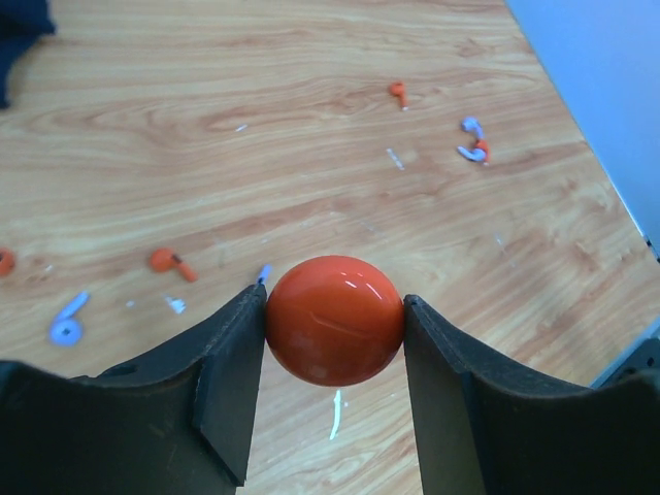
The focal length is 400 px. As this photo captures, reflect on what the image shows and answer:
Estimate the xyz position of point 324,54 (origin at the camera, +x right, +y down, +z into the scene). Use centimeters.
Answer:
(-1.3, -20.5, 41.7)

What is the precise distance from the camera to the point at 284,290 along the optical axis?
0.430 ft

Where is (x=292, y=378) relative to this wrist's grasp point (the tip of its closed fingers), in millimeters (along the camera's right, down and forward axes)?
(-31, 73, 139)

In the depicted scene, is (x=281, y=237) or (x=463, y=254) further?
(x=463, y=254)

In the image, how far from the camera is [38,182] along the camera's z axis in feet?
0.850

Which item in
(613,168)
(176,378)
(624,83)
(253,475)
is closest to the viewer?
(176,378)

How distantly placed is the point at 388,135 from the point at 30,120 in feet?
0.990

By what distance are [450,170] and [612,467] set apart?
1.406 feet

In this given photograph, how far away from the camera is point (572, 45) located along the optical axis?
0.666 meters

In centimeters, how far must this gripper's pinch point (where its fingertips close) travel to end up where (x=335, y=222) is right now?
20.6

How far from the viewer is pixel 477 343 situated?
0.316ft

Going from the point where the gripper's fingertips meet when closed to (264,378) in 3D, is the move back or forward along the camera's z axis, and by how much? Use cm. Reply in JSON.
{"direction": "forward", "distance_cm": 13.0}

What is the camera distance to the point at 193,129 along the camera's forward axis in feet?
1.054

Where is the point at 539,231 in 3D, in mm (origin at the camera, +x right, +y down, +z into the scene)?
(242, -23, 475)

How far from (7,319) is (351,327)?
0.716 feet

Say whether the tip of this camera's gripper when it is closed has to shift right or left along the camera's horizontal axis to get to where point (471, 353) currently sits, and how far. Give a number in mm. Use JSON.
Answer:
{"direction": "right", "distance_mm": 31}

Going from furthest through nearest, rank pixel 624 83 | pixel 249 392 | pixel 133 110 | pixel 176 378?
pixel 624 83 → pixel 133 110 → pixel 249 392 → pixel 176 378

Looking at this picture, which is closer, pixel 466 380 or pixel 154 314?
pixel 466 380

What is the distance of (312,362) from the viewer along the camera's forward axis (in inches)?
5.20

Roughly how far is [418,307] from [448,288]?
0.268 meters

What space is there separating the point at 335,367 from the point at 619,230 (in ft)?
1.919

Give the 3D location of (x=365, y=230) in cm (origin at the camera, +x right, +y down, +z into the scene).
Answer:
(2.6, -1.8, 36.2)

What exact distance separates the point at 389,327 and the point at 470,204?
340 mm

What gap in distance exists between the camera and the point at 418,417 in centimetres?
11.7

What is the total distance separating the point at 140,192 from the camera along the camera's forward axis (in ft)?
0.939

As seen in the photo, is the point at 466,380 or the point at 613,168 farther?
the point at 613,168

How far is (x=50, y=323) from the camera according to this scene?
0.774 feet
